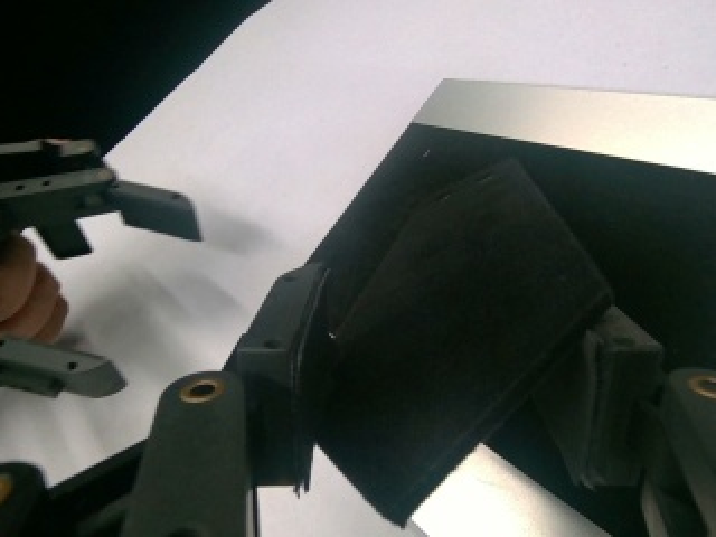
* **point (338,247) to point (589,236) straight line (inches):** 4
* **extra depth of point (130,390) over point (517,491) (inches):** 4
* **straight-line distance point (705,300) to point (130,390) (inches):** 9
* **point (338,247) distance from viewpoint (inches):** 9
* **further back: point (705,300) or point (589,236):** point (589,236)
